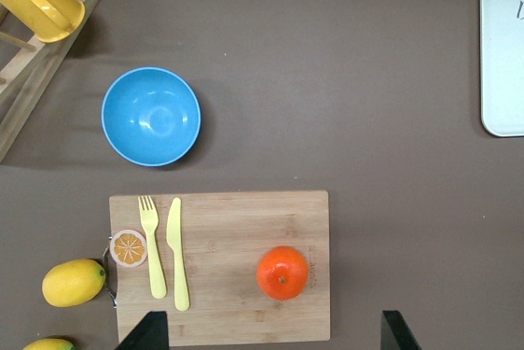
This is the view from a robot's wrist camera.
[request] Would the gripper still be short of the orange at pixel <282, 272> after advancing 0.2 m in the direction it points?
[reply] yes
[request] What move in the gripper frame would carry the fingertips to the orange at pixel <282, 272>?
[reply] left 0.013 m, down 0.091 m and forward 0.328 m
